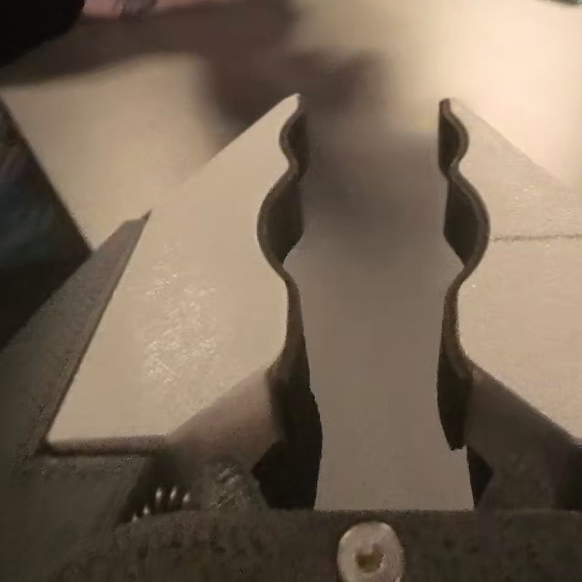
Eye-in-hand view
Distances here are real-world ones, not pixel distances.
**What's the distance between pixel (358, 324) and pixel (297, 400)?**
Estimated: 3.1 centimetres.

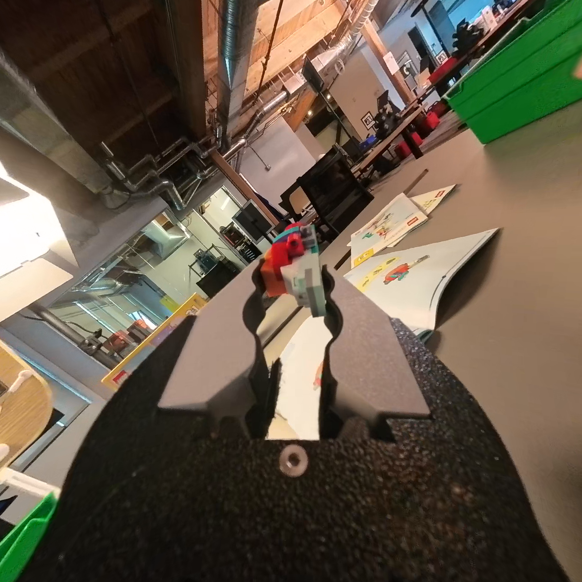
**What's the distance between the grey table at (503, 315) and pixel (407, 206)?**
Estimated: 30.3 centimetres.

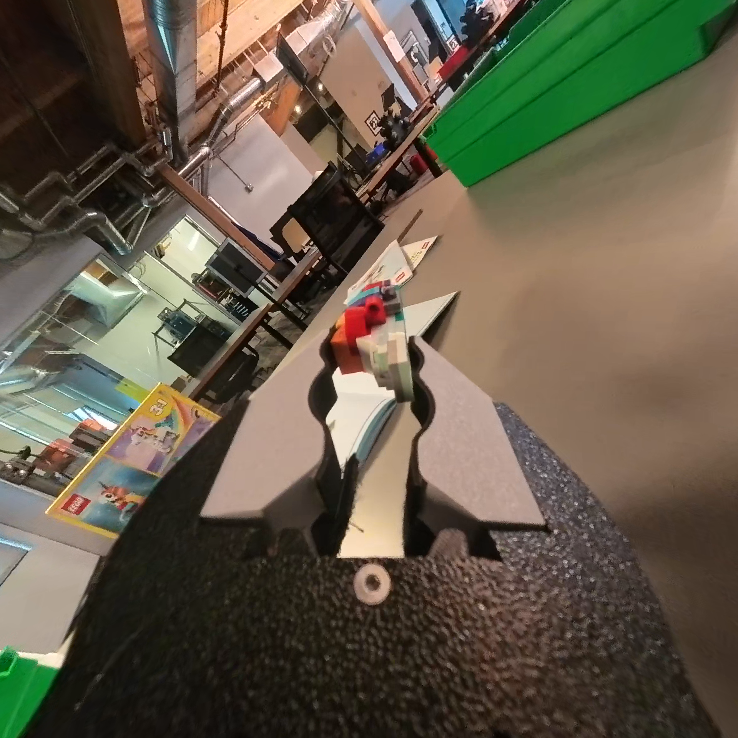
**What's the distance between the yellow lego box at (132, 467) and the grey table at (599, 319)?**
Estimated: 52.7 centimetres.

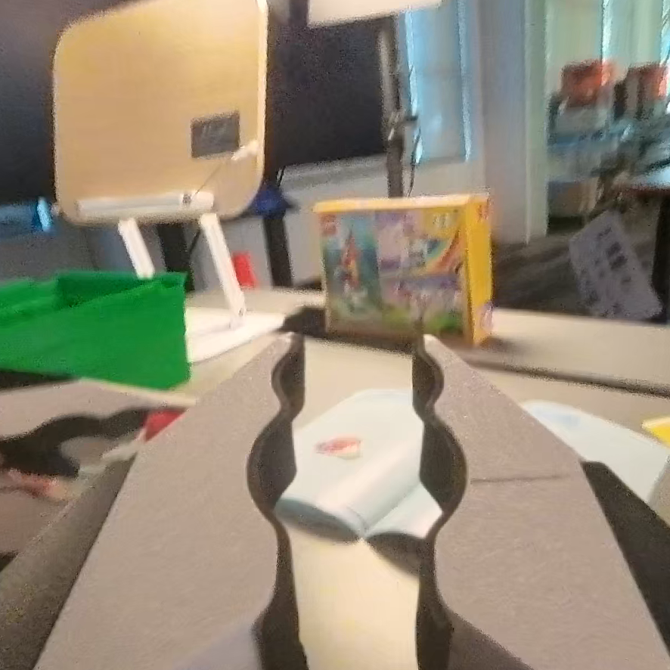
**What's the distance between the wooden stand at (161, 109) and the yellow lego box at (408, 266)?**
Estimated: 33.4 centimetres.

